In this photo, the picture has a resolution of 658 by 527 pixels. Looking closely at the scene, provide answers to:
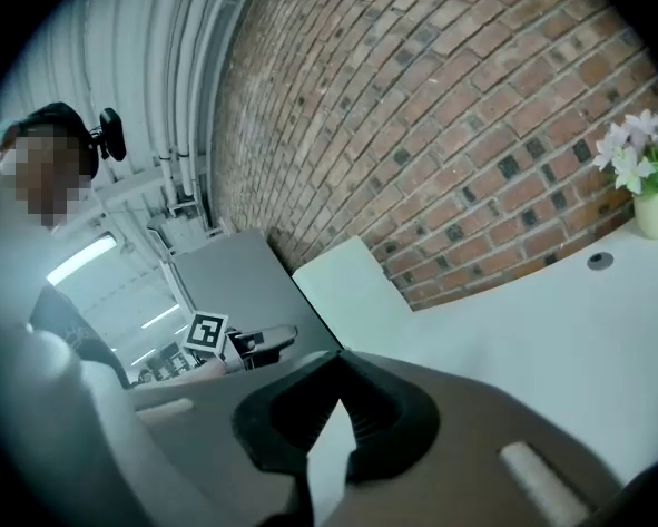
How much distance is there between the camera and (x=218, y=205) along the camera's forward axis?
5.318 ft

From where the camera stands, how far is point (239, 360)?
221 mm

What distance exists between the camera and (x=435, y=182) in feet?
1.135

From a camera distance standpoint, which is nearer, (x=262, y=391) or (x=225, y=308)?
(x=262, y=391)

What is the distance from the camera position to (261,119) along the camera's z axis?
0.642 metres

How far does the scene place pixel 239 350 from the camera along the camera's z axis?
0.778ft

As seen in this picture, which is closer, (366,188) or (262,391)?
(262,391)

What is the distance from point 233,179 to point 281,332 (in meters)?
1.293

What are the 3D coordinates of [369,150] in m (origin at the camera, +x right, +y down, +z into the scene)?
(0.111, -0.322, 0.423)

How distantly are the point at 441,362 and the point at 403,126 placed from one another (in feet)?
1.815

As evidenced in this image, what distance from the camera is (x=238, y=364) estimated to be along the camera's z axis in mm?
218

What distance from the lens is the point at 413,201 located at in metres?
0.406

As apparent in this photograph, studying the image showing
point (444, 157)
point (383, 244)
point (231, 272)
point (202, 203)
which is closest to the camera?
point (444, 157)

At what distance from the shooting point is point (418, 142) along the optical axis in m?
0.329

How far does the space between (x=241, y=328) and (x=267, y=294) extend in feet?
0.703

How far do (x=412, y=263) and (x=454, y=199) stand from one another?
22.1 cm

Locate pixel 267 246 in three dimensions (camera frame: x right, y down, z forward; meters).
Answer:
(-0.361, -0.099, 0.963)

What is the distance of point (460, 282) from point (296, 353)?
2.545 feet

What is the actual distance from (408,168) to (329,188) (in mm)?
288

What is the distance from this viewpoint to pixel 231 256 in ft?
2.710

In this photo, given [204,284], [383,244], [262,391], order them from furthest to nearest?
[204,284] > [383,244] > [262,391]

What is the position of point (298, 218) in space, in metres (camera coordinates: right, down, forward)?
(-0.142, -0.209, 0.774)

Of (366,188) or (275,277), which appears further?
(275,277)
